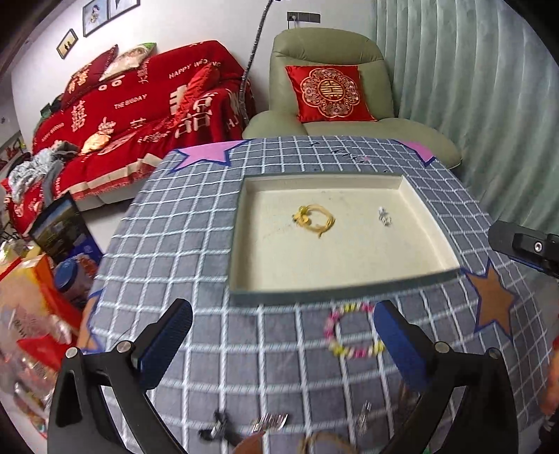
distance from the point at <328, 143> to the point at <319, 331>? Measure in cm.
~45.7cm
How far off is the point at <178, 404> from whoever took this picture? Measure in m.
The camera is 0.143m from the point at <178, 404>.
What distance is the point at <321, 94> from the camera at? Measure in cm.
About 94.7cm.
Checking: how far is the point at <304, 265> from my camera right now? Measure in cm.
I'd say 25.9cm.
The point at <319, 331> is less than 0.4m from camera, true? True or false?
True
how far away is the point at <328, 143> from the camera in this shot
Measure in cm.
51.6cm, roughly.
